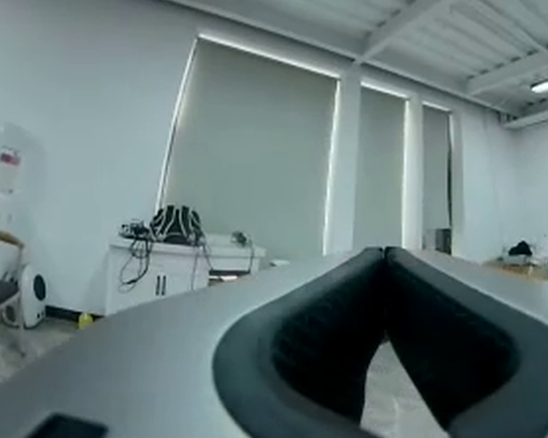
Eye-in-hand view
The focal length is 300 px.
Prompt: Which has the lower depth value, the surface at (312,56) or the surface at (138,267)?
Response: The nearer to the camera, of the surface at (312,56) and the surface at (138,267), is the surface at (138,267).

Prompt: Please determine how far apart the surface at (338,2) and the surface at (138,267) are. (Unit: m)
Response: Going straight from the surface at (338,2) to the surface at (138,267) covers 3.01 metres.

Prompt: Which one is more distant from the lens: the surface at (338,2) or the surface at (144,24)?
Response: For the surface at (338,2) versus the surface at (144,24), the deeper object is the surface at (144,24).

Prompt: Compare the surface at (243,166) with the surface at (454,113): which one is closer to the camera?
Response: From the camera's viewpoint, the closer of the surface at (243,166) and the surface at (454,113) is the surface at (243,166).

